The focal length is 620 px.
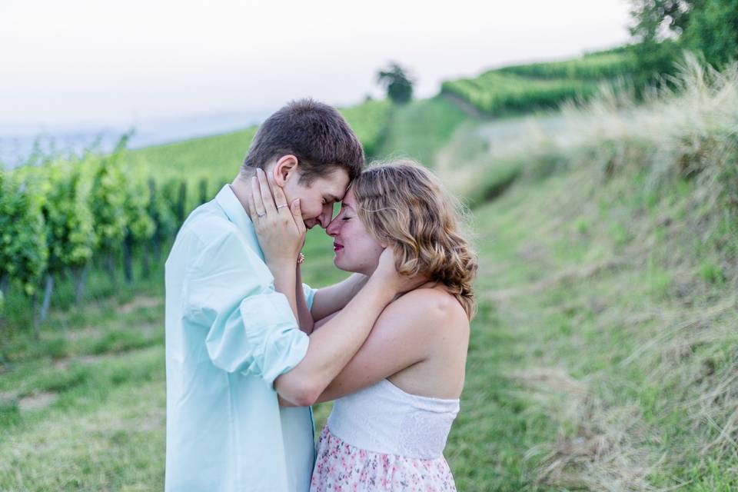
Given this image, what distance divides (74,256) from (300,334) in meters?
6.89

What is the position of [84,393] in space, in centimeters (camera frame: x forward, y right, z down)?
(520, -239, 123)

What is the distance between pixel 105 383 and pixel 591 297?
4.72 meters

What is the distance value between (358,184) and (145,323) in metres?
6.17

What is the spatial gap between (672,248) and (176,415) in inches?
202

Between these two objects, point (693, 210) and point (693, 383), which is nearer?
point (693, 383)

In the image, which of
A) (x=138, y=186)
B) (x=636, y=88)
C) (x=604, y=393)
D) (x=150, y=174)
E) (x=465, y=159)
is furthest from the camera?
(x=465, y=159)

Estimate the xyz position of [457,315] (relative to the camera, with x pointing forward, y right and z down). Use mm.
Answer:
(2174, 309, 244)

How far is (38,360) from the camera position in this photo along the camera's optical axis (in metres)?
5.95

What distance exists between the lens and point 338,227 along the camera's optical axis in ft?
7.68

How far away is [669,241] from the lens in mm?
5902

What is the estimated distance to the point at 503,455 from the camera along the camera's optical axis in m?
4.30

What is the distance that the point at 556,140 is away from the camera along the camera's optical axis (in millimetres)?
12688

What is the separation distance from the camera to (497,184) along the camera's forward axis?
1570 centimetres

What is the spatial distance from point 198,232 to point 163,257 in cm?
1016

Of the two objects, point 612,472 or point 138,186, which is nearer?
point 612,472

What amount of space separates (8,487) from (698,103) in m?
6.34

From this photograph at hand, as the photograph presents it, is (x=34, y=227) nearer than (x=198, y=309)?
No

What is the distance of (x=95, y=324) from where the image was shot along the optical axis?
24.4 ft

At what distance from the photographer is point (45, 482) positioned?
3.54m

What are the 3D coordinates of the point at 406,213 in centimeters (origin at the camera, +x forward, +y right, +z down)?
(218, 13, -11)

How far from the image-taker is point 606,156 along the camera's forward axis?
9.04 m

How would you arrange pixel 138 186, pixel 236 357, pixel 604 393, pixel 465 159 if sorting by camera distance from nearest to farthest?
pixel 236 357, pixel 604 393, pixel 138 186, pixel 465 159
